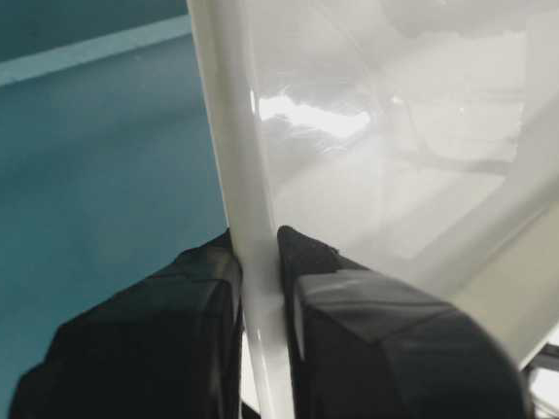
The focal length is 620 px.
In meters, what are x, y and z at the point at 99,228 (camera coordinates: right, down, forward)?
(-0.106, 0.011, 0.363)

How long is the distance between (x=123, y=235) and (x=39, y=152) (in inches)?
2.93

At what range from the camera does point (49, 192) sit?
338 millimetres

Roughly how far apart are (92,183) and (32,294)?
0.071 metres

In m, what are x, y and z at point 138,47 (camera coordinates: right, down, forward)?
(-0.077, -0.089, 0.338)

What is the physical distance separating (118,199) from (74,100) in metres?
0.065

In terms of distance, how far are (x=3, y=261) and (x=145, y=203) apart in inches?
3.46

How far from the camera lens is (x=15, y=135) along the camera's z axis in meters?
0.320

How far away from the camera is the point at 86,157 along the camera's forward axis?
0.344 m

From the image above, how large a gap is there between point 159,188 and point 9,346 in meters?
0.126

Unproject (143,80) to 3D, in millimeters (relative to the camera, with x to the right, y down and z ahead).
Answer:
(-77, -73, 351)

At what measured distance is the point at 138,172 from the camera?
369 mm

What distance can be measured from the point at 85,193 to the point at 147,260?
6.5 centimetres

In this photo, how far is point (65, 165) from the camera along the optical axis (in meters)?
0.339

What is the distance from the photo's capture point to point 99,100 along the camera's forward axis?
338mm

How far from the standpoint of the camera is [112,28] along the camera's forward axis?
32.9cm

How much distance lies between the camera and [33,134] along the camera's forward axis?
32.5cm

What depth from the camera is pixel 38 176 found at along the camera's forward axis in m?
0.332
